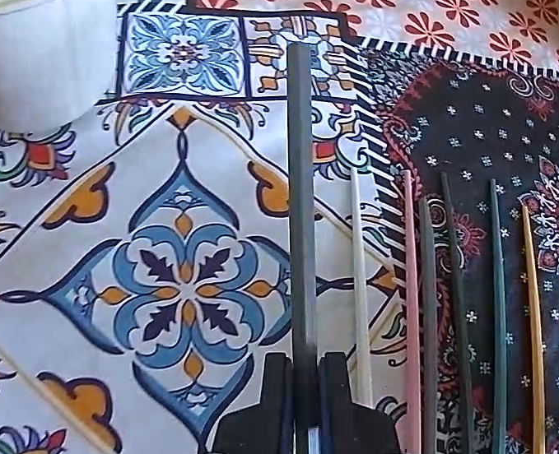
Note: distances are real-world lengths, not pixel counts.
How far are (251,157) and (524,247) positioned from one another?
0.157 metres

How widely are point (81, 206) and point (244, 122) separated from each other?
0.091m

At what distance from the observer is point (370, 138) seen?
26.6 centimetres

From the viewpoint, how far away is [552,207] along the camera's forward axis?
0.915 ft

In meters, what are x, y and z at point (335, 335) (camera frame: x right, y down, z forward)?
(0.024, 0.047, 0.215)

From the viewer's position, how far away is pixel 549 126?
12.25 inches

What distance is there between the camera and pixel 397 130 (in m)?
0.273

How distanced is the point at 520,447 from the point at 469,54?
255mm

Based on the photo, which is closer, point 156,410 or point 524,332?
point 156,410

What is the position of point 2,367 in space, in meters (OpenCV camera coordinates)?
(-0.113, 0.056, 0.178)

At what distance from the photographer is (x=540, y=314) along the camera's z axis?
0.238 meters

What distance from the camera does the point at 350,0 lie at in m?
0.314

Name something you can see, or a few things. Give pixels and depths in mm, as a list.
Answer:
- grey chopstick [300,204]: 135 mm
- white cup [24,2]: 151 mm

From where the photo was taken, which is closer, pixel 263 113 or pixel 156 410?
pixel 156 410

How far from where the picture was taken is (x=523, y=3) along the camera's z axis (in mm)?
379

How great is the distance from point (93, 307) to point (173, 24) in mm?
169

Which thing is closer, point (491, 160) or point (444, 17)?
point (491, 160)

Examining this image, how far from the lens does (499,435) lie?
0.206m
